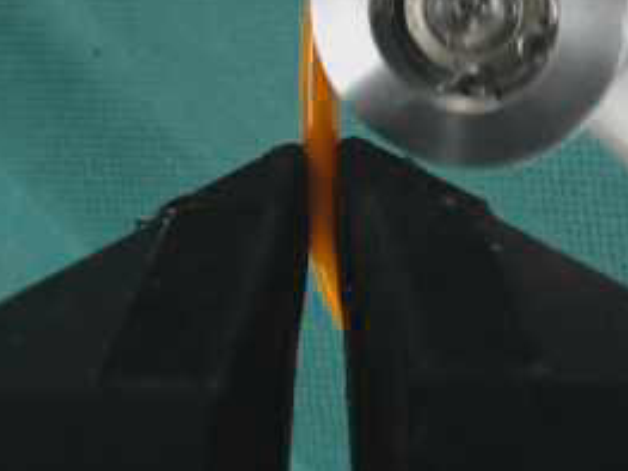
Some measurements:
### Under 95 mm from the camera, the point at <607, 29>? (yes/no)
no

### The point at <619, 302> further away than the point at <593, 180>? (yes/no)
no

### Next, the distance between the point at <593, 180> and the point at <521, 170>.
~11 mm

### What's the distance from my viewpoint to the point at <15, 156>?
~259 mm

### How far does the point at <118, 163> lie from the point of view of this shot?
~252 mm

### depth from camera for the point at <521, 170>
~226 mm

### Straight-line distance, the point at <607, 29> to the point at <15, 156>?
~138 mm

